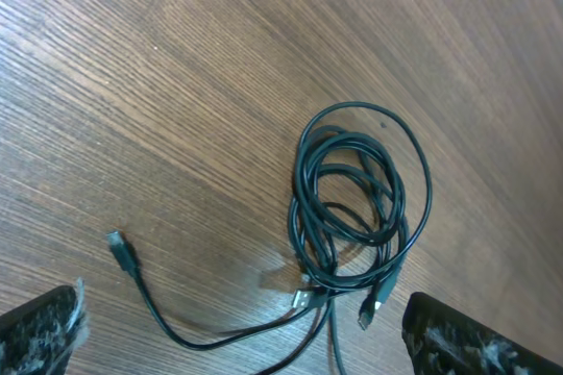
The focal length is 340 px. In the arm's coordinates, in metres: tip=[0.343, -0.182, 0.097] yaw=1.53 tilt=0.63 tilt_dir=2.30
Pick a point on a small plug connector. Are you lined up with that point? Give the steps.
Small plug connector: at (121, 246)
Where the gripper would land if lowered straight down: (154, 241)
Error right in the image ≈ -0.018 m
Error up in the image ≈ -0.001 m
Image right, in the arm's axes = (cos(yaw), sin(yaw)) = (cos(1.53), sin(1.53)) = (0.041, 0.999)
Image up, in the arm's axes = (-sin(yaw), cos(yaw)) = (-0.999, 0.041)
Move = error right × image right + error up × image up = -0.018 × (0.041, 0.999) + (-0.001) × (-0.999, 0.041) = (0.000, -0.018) m
Target = tip + move = (0.343, -0.182) + (0.000, -0.018) = (0.343, -0.200) m
Distance to move = √(0.000² + (-0.018)²) = 0.018 m
Lined up (within 0.02 m)? 0.018 < 0.02, so yes
